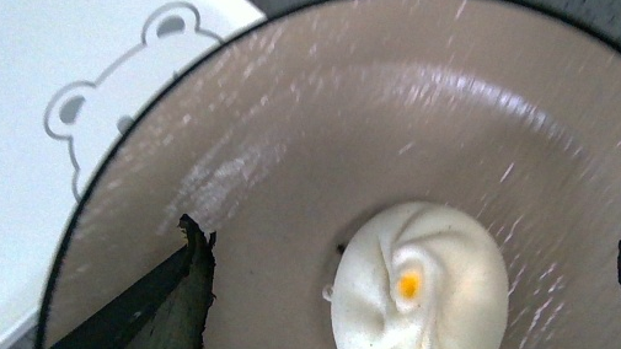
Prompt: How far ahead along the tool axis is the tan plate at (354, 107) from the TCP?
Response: 9.2 cm

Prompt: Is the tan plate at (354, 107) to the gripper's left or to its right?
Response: left

